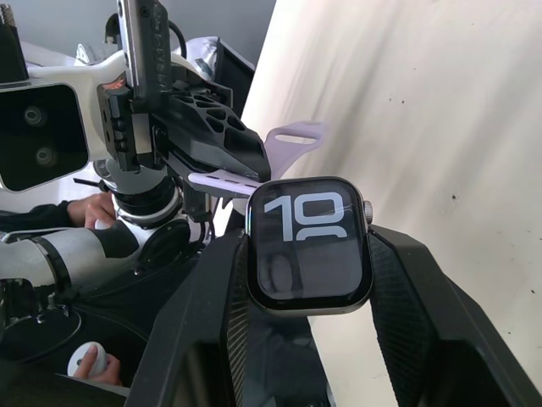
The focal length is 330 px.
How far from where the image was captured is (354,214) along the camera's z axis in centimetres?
9.5

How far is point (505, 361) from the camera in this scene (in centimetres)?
5.7

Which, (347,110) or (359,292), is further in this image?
(347,110)

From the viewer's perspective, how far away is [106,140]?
15.9 cm

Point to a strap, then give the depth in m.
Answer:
(222, 181), 0.123 m

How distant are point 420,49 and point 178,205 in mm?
264

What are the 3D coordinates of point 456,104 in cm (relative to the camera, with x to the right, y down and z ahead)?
(8.8, -4.6, 15.7)

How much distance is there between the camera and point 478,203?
0.441 feet

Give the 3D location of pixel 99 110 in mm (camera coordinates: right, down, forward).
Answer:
(-80, -42, 154)

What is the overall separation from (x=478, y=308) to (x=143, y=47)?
0.14 metres

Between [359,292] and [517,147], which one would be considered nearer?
[359,292]

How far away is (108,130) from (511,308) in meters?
0.17

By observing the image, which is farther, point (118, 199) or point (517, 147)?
point (118, 199)

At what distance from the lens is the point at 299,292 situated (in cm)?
8.9

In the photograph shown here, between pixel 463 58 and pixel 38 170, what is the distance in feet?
0.66

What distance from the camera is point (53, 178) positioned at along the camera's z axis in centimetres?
15.0

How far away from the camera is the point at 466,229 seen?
138 mm

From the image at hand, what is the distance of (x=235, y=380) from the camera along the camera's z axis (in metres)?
0.06
